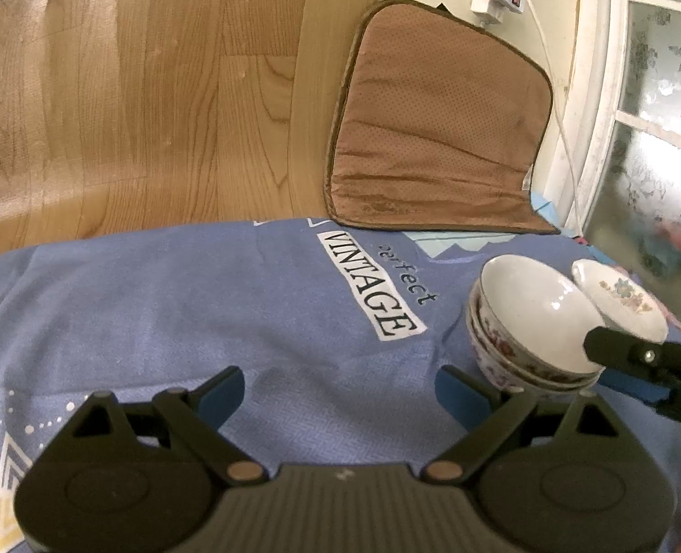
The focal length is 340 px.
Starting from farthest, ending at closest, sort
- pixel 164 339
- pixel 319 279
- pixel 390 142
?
pixel 390 142 > pixel 319 279 > pixel 164 339

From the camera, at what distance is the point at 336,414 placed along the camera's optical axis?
15.4cm

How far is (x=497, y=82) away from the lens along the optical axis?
1.311ft

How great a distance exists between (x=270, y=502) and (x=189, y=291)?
211mm

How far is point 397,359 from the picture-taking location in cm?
19.2

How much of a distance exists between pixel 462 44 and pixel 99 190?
1.643ft

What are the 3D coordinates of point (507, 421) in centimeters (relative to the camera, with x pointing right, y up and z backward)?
(4.2, -3.6, -7.2)

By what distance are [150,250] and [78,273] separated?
0.07 m

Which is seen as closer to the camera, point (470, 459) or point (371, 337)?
point (470, 459)

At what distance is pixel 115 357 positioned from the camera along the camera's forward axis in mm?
165

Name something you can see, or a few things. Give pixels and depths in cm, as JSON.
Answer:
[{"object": "blue printed cloth", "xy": [200, 307], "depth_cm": 21.7}]

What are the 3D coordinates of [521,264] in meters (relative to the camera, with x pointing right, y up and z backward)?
(0.109, 0.008, -0.183)

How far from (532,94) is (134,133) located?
0.58 meters

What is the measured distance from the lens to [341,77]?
1.188 ft

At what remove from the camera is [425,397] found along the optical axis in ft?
0.55

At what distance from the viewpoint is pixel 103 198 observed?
0.32 metres

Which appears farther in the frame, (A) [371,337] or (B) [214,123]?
(B) [214,123]

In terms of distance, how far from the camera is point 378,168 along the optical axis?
0.42m
